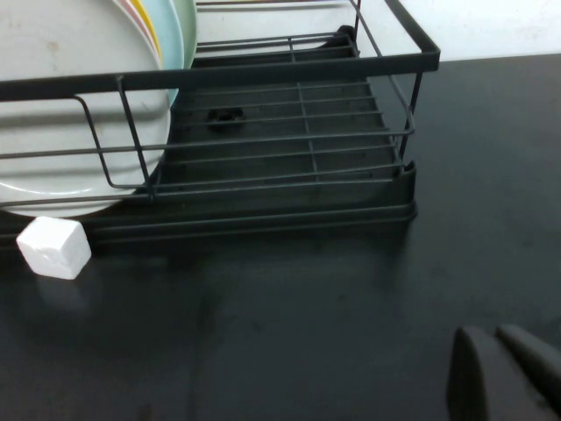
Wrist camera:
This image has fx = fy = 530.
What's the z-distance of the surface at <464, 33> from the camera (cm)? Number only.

64.9

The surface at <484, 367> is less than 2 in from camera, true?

No

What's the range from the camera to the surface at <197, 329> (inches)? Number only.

13.6

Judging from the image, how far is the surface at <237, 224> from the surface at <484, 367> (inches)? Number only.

12.9

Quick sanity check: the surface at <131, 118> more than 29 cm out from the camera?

Yes

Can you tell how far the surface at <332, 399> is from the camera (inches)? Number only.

12.1

